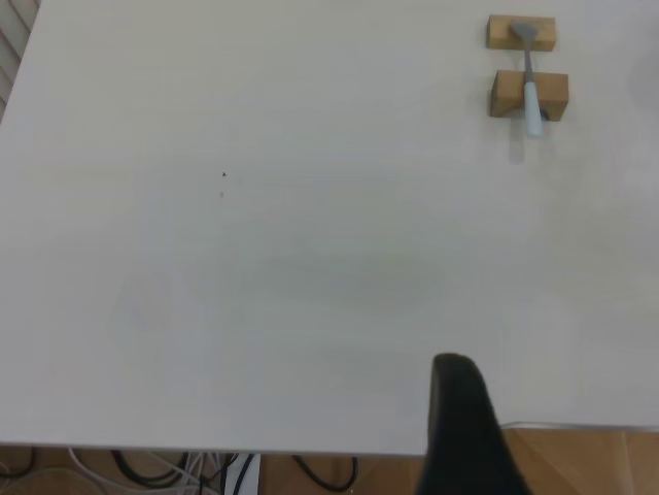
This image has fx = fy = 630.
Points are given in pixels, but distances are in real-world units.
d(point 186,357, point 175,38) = 0.33 m.
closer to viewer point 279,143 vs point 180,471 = Point 279,143.
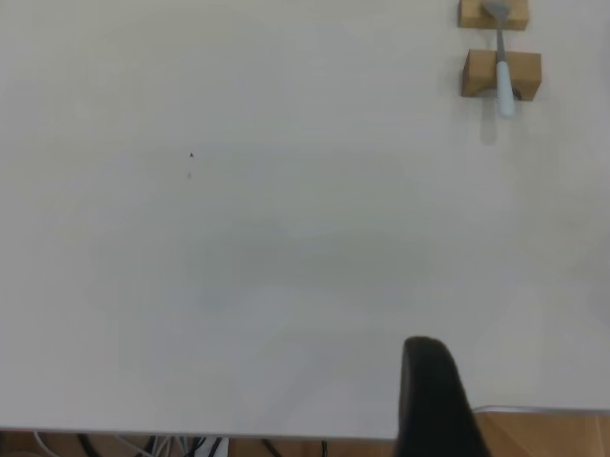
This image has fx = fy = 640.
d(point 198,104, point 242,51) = 0.07 m.
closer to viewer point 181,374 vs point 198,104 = Point 181,374.
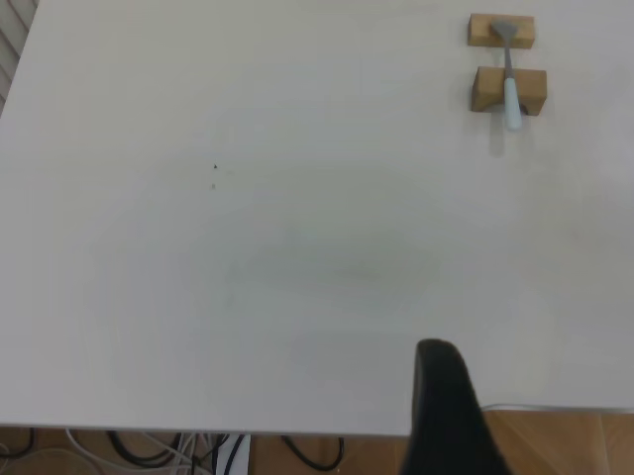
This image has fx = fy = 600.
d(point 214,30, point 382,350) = 0.38 m.
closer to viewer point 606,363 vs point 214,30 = Point 606,363.
